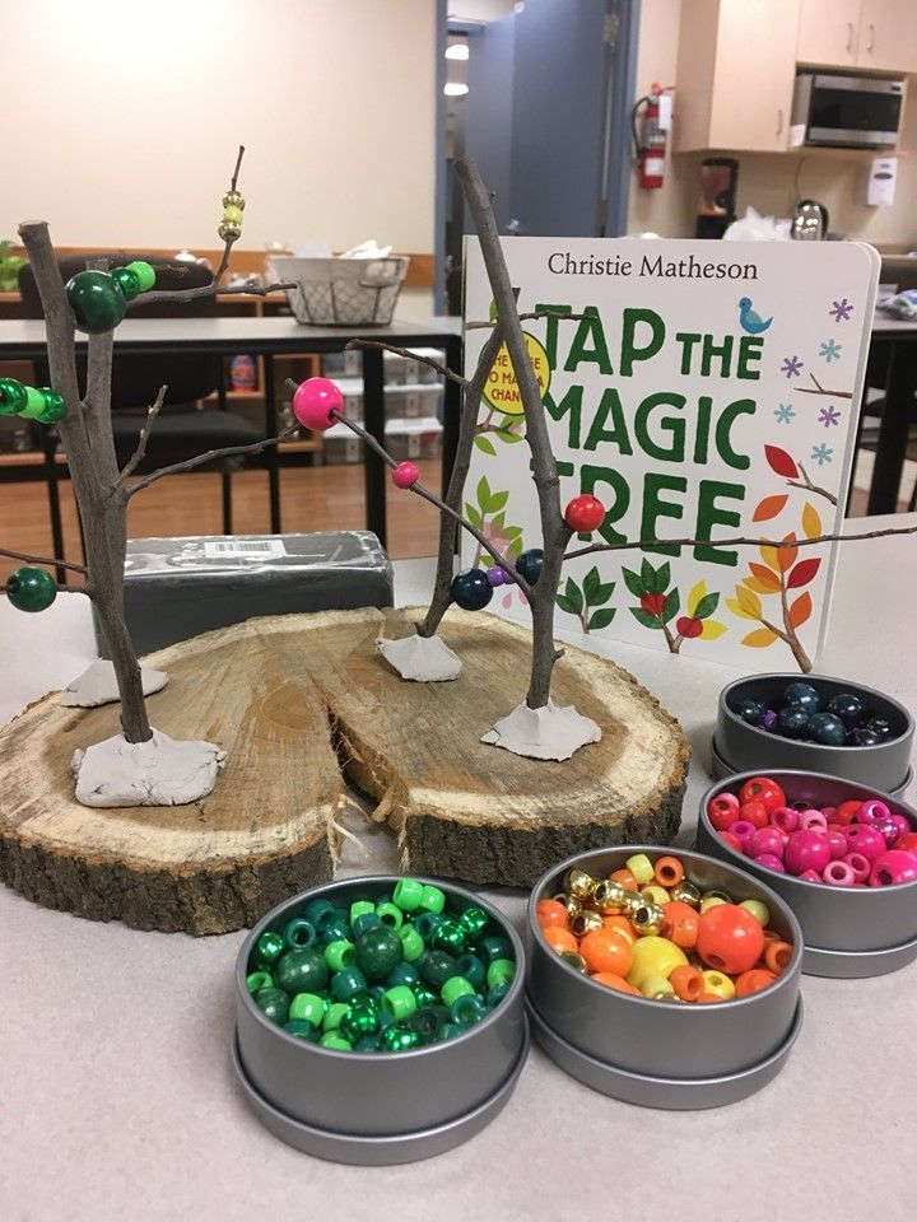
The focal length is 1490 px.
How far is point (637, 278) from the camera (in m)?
1.725
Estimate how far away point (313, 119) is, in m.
4.701
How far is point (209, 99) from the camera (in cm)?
453.2
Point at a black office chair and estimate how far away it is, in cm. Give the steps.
Position in the image: (159, 371)
Edges: (85, 256), (231, 533)
Span in pixels = √((231 - 85)² + (533 - 256)²) = 313 px
True span ≈ 66.3 cm
Distance from the camera = focal length · true span / span in pixels = 1490 · 66.3 / 313 = 315.6 cm
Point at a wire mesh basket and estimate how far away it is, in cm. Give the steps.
Position in the image: (343, 289)
Edges: (274, 273), (400, 290)
Span in pixels = √((400 - 274)² + (290 - 273)²) = 127 px
True span ≈ 22.7 cm
Distance from the camera = focal length · true span / span in pixels = 1490 · 22.7 / 127 = 266.3 cm
